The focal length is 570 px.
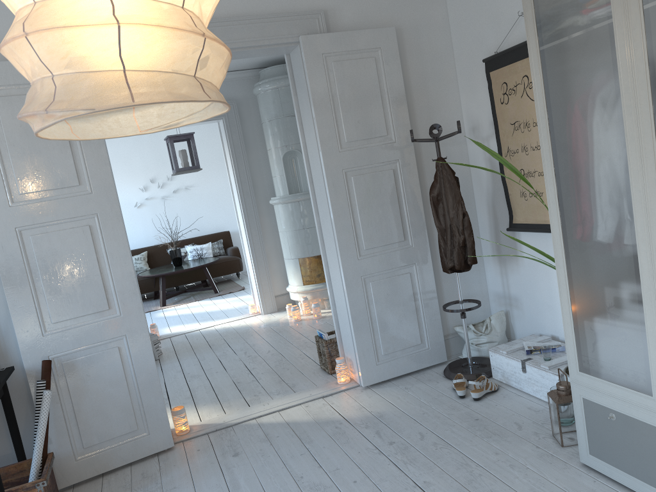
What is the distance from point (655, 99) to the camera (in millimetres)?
4169

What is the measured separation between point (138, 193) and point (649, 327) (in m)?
9.23

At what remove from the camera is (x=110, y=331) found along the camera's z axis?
3267 mm

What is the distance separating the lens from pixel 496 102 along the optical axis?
3633 millimetres

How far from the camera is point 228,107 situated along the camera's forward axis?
910 millimetres

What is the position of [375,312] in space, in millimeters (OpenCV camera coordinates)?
(324, 379, 3853)

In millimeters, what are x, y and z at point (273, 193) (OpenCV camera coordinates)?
(-650, -743, 6740)

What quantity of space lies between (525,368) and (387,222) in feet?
4.17

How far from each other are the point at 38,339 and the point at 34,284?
301 millimetres

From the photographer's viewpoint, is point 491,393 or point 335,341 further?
point 335,341

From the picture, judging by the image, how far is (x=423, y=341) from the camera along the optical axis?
4.00 meters

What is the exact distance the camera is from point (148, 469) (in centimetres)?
326

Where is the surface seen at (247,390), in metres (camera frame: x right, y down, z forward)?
(-0.60, 1.01, 4.27)

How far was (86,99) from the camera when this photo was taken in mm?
757

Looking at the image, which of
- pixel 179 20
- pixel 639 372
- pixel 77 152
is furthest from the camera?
pixel 639 372

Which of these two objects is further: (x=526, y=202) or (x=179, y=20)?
(x=526, y=202)

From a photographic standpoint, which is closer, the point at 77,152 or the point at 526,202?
the point at 77,152

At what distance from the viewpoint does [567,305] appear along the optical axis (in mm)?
2404

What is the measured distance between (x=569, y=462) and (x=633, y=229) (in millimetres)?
2365

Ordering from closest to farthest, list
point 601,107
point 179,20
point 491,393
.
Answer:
point 179,20, point 491,393, point 601,107

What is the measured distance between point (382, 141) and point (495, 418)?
73.5 inches

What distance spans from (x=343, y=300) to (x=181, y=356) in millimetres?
2369

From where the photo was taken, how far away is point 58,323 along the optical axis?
314 cm
